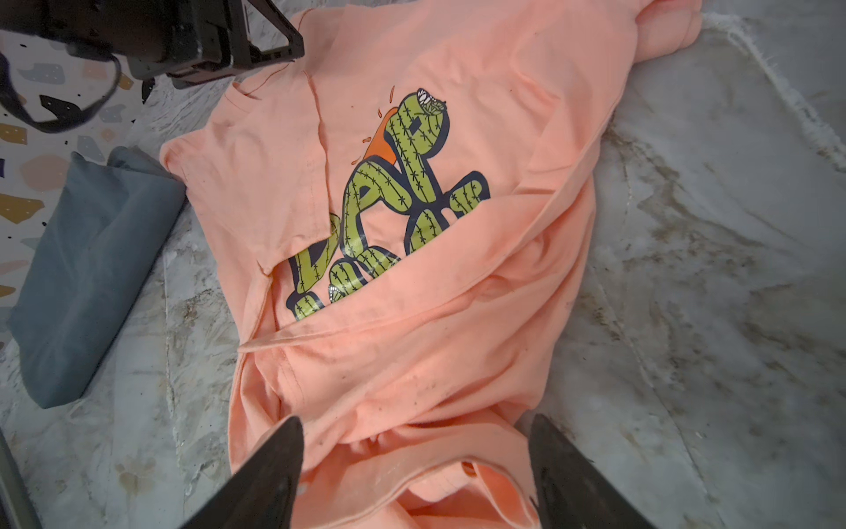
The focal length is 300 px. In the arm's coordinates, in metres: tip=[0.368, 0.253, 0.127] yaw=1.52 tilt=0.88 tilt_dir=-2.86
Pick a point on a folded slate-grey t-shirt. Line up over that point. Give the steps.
Folded slate-grey t-shirt: pixel (91, 274)
Going straight down, the gripper lands at: (467, 407)
Offset right in the image ≈ -0.400 m
Offset up in the image ≈ 0.117 m
Image right, in the arm's axes = (cos(yaw), sin(yaw)) = (cos(1.52), sin(1.52)) = (0.051, 0.999)
Image up, in the arm's axes = (-sin(yaw), cos(yaw)) = (-0.999, 0.051)
Move = offset right × image right + offset up × image up = -0.400 × (0.051, 0.999) + 0.117 × (-0.999, 0.051) = (-0.137, -0.394) m
New position = tip + move = (0.368, 0.253) + (-0.137, -0.394) = (0.231, -0.141) m
Length of the move = √((-0.137)² + (-0.394)²) = 0.417 m
Already lined up (within 0.02 m)? 0.417 ≥ 0.02, so no
